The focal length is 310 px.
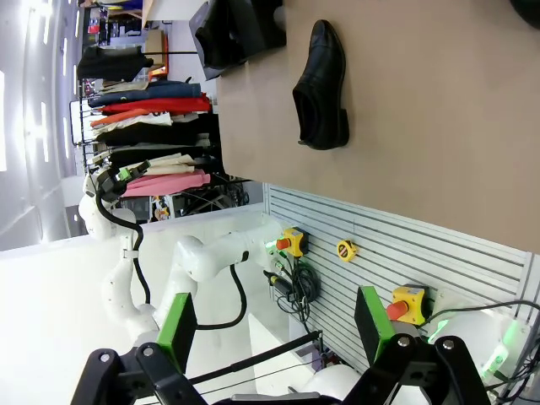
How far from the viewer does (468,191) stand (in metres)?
0.389

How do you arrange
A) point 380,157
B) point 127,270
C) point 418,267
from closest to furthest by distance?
point 380,157
point 418,267
point 127,270

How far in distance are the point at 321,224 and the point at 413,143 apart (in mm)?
526

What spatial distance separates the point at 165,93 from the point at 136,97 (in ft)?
0.640

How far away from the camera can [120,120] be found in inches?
66.76

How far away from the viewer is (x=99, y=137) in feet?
5.611

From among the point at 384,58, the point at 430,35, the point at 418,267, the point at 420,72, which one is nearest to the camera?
the point at 430,35

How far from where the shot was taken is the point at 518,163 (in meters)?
0.308

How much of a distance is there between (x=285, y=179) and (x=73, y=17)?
6.513 m

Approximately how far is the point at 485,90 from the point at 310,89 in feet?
1.011

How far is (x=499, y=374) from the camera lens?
42.1 centimetres

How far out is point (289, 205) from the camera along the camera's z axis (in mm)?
1104

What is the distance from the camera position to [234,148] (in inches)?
42.89

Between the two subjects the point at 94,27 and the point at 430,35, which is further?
the point at 94,27

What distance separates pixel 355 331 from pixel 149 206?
3.456 m

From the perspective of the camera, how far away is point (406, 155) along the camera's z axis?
1.577ft

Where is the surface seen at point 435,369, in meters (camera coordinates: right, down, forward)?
(0.058, 0.057, 0.085)

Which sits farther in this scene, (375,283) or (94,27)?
(94,27)

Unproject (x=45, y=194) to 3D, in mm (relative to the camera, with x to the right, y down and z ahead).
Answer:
(-3804, -220, 4196)

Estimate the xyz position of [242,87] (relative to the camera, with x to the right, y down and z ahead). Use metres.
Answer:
(-0.093, -0.396, 0.953)

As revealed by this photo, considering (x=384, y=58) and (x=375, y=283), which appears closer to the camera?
(x=384, y=58)

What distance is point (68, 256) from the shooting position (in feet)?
4.326

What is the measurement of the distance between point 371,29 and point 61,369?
2.037 metres
